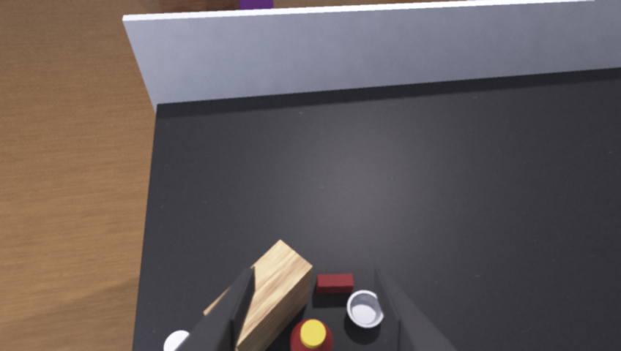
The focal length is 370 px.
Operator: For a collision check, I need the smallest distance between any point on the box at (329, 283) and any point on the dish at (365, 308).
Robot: About 0.8 cm.
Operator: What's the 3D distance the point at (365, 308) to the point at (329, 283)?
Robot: About 6.9 cm.
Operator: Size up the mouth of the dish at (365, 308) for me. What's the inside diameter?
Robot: About 4.8 cm.
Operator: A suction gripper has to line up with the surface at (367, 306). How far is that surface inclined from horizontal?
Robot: About 2 degrees.
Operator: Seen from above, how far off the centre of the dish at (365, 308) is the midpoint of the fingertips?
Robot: About 17.7 cm.
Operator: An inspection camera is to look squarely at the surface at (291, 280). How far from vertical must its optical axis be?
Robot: About 0 degrees.
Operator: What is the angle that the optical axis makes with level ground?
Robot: About 50 degrees.
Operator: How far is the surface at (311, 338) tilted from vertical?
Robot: About 90 degrees.
